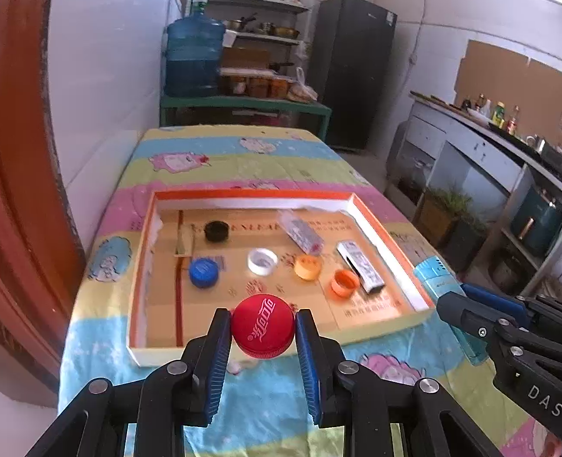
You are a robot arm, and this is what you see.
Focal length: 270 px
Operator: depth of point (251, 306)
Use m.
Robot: 0.118 m
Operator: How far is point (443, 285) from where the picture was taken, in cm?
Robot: 14.9 cm
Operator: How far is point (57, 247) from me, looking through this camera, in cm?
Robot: 21.1 cm
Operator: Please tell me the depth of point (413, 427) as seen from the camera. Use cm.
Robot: 5.7 cm
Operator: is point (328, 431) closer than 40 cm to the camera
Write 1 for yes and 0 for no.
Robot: 1
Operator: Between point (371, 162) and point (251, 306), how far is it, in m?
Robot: 2.479 m
